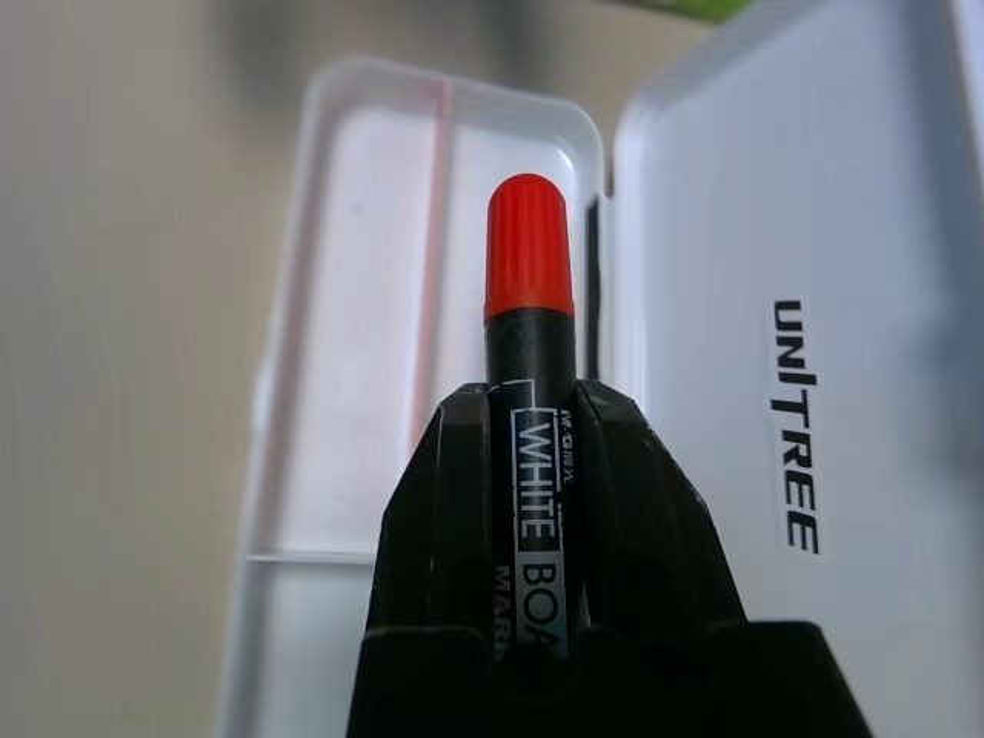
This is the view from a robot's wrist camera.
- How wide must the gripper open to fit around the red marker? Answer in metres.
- 0.014 metres wide.
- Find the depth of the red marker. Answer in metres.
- Its depth is about 0.116 metres.
